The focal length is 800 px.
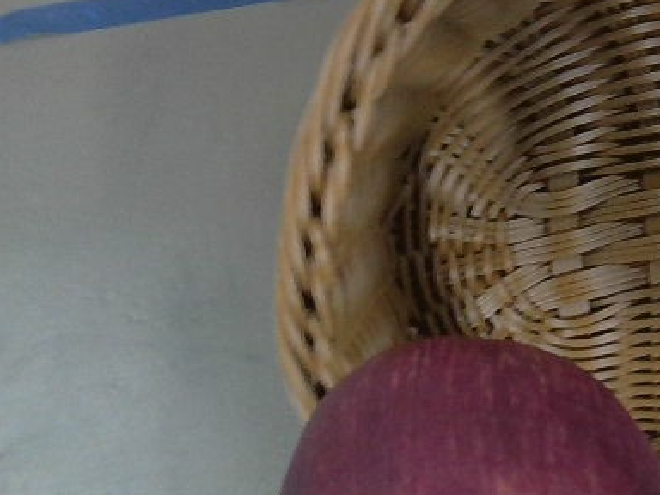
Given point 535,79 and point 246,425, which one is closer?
point 535,79

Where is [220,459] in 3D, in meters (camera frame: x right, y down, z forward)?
(-0.040, 0.078, 0.296)

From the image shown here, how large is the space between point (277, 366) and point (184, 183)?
7.2cm

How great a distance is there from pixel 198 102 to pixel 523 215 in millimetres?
115

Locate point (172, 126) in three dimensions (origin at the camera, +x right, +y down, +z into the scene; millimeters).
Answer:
(-52, -40, 274)

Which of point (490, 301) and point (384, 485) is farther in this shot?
point (490, 301)

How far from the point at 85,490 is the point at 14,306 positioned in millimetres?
72

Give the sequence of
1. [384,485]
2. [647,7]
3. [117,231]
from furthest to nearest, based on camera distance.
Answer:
1. [117,231]
2. [647,7]
3. [384,485]

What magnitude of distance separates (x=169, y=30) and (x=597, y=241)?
6.23 inches

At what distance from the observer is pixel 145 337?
0.288m

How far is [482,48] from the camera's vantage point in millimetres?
255

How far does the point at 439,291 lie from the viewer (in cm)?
27.2

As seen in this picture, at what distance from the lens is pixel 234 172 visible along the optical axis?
0.908ft

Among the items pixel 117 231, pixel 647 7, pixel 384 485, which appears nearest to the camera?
pixel 384 485

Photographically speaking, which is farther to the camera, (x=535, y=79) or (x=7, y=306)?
(x=7, y=306)

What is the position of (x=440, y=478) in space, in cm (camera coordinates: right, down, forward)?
(1.7, 3.6, 12.1)

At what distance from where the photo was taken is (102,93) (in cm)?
27.2

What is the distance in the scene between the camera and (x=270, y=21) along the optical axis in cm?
26.8

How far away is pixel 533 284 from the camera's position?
271 mm

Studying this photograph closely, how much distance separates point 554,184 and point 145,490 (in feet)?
0.604

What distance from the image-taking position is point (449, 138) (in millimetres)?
263

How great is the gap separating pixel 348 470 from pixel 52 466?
0.647 ft

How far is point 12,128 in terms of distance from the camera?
274 mm
